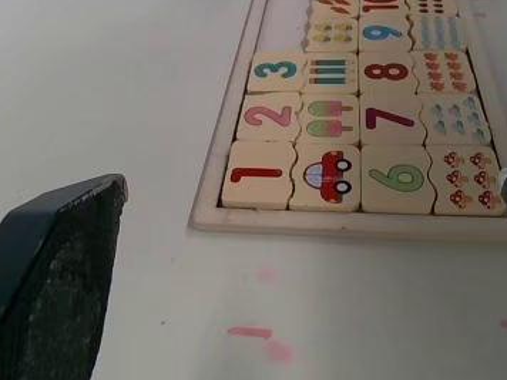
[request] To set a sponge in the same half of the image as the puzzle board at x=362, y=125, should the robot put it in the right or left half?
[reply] right
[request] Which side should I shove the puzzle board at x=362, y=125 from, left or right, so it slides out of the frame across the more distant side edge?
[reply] right
